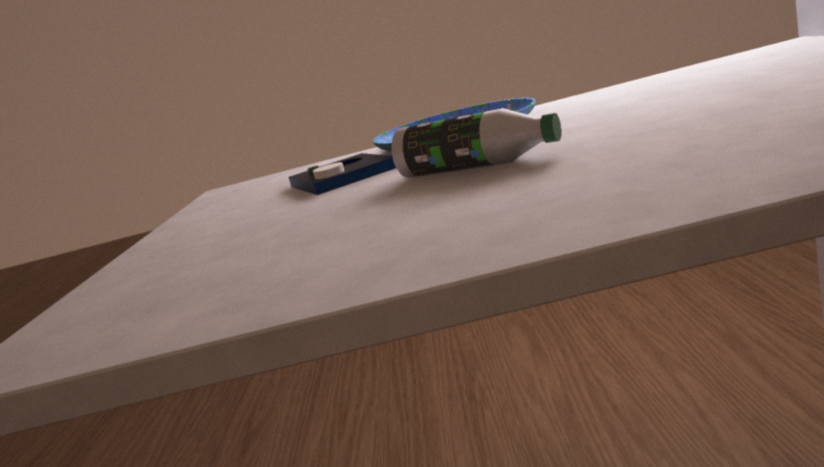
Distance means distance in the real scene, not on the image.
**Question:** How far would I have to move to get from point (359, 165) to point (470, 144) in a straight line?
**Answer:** 21 cm.

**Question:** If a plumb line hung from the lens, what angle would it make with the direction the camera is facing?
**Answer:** 74 degrees.

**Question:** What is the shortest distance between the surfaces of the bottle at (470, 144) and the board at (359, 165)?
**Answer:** 6 cm.

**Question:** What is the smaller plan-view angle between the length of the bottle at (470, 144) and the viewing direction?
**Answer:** 59 degrees.

